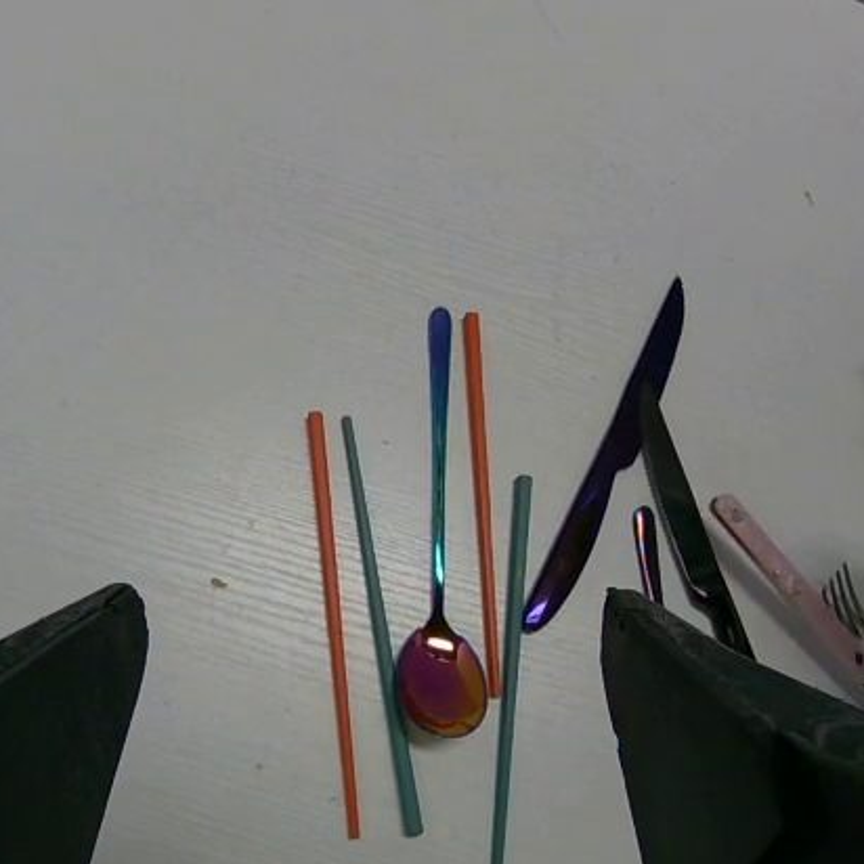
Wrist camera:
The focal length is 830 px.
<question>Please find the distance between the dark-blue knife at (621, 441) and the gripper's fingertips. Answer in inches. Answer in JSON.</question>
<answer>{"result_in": 11.6}</answer>
